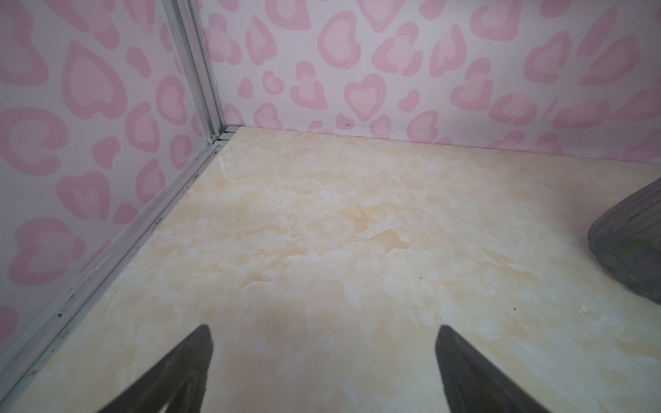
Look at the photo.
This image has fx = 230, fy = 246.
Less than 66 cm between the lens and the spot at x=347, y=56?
Yes.
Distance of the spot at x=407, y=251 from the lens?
That's 24.9 cm.
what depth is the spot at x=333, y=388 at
Approximately 16.6 cm.
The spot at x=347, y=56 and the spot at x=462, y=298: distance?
roughly 35.9 cm
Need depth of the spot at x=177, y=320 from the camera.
Roughly 19.6 cm from the viewpoint.
